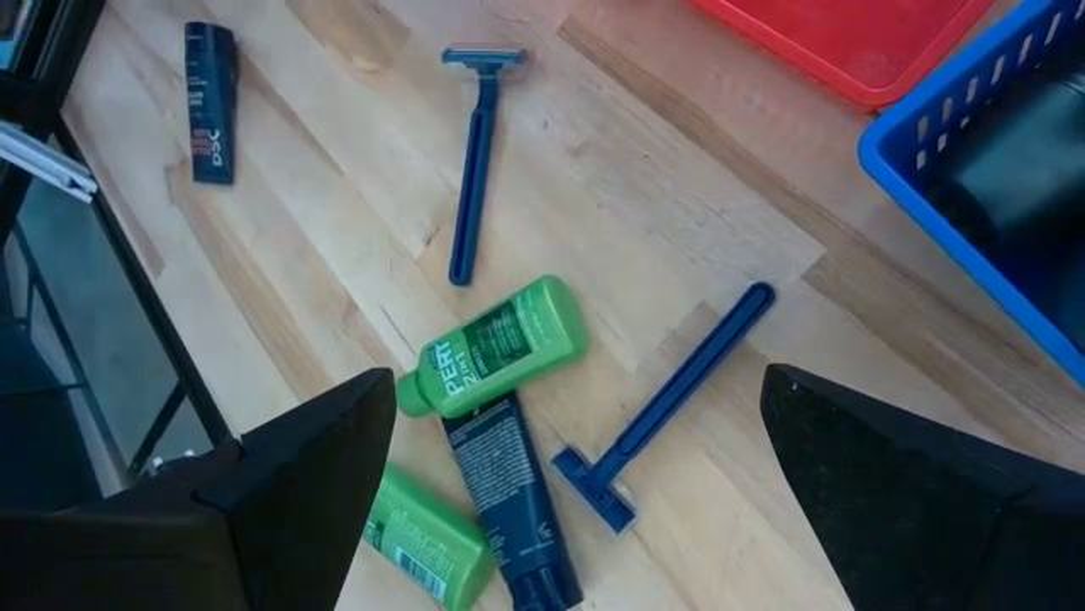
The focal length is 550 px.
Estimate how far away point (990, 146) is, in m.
0.144
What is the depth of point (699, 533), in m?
0.218
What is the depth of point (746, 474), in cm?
21.0
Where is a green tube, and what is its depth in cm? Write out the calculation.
Position in the image: (526, 338)
Edge pixels: (471, 321), (506, 391)
Apparent span = √((506 − 471)² + (391 − 321)²) = 78 px
Real span ≈ 3.4 cm
Depth = focal length × real span ÷ apparent span = 550 × 3.4 ÷ 78 = 24.0 cm
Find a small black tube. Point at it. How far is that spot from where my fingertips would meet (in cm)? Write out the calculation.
Where the fingertips would meet: pixel (592, 397), depth ≈ 10.9 cm
Small black tube: pixel (487, 433), depth ≈ 25.6 cm
Ahead = object depth − fingertip depth = 25.6 − 10.9 = 14.7 cm
Right of the fingertips ≈ -3.4 cm
Down from the fingertips ≈ 4.2 cm
Distance = √(ahead² + right² + down²) = √(14.7² + (-3.4)² + 4.2²) = 15.7 cm
